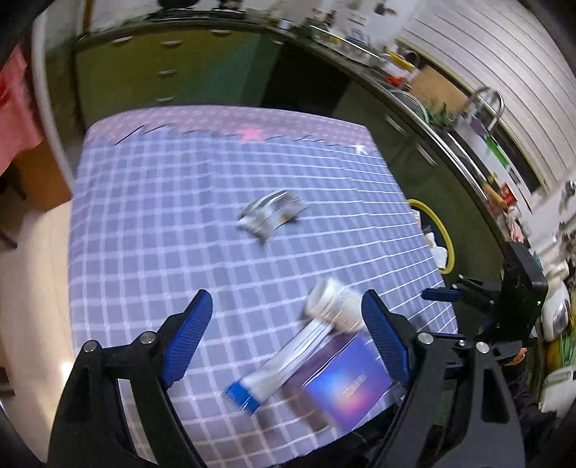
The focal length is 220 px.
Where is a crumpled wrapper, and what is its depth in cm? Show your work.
Pixel: (272, 214)
Opposite edges: (245, 231), (294, 194)
Apparent size = √((294 - 245)² + (231 - 194)²) = 61 px
Physical size ≈ 7.9 cm
Distance from the camera = focal length · physical size / apparent size = 220 · 7.9 / 61 = 28.5 cm
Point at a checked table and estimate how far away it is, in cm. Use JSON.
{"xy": [151, 216], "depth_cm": 24.1}
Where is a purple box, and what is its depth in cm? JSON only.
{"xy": [346, 385], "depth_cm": 16.6}
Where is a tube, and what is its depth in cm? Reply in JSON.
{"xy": [284, 364], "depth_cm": 19.0}
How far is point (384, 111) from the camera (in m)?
0.759
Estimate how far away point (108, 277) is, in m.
0.186
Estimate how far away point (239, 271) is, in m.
0.248
